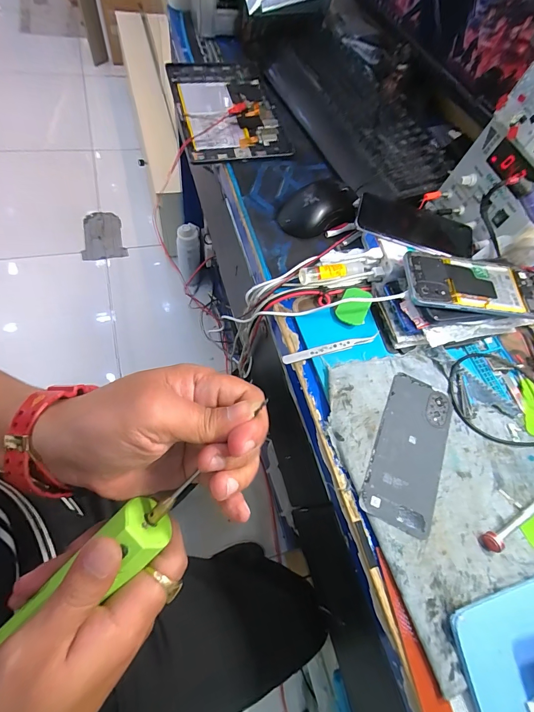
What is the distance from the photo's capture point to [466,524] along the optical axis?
33.4cm

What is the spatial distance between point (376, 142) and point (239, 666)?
804 millimetres

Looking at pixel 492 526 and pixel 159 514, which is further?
pixel 492 526

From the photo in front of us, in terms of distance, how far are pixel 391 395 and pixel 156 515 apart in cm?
28.1

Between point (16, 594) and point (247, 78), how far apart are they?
0.803 m

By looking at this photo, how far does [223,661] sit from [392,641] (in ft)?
0.930

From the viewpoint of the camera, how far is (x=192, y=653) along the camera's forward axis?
0.453 meters

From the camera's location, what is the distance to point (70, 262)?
1400 millimetres

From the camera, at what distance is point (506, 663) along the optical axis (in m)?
0.284

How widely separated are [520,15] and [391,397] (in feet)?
1.881

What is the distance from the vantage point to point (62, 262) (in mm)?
1394

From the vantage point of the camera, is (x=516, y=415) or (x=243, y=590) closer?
(x=516, y=415)

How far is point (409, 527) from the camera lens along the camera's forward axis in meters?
0.323

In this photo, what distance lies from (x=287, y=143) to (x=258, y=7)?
0.313m

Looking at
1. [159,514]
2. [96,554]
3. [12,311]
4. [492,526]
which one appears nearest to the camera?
[96,554]

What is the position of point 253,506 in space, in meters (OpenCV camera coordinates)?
(-0.042, 0.448, 1.019)

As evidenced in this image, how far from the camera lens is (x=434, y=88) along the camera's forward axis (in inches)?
26.82

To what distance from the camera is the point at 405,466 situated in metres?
0.351

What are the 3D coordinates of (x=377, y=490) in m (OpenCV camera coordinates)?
(0.108, 0.131, 0.333)

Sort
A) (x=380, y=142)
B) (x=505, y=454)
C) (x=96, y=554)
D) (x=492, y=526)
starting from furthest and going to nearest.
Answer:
(x=380, y=142) → (x=505, y=454) → (x=492, y=526) → (x=96, y=554)

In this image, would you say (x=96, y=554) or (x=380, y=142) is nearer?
(x=96, y=554)

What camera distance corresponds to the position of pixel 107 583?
175mm

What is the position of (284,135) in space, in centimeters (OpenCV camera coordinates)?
(2.9, -36.9, 57.1)
